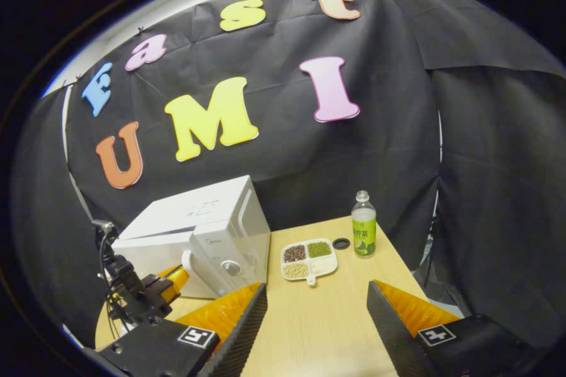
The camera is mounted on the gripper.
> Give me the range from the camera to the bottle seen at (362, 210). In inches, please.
17.9in.
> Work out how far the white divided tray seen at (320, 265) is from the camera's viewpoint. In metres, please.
0.527m.
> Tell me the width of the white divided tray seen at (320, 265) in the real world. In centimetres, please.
16.1cm.
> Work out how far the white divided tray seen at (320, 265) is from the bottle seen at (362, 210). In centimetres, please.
20.6cm.
